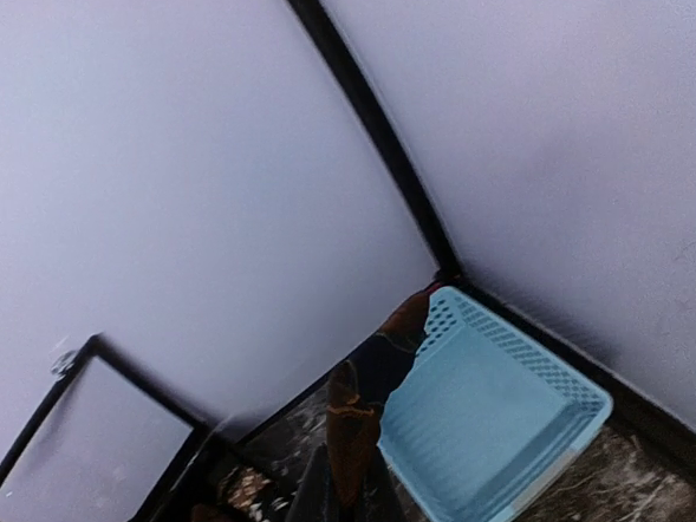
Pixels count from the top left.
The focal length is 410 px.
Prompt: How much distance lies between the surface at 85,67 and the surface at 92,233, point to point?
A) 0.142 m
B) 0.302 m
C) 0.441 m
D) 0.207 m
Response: D) 0.207 m

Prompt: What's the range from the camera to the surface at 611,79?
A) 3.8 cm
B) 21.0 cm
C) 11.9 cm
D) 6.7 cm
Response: B) 21.0 cm

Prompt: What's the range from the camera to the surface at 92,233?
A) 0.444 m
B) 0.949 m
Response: A) 0.444 m

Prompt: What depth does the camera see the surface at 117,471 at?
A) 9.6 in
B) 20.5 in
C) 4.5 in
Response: B) 20.5 in

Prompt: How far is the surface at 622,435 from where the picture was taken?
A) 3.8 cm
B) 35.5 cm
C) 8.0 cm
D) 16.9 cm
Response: B) 35.5 cm

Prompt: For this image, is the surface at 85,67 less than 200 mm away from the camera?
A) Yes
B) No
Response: B) No

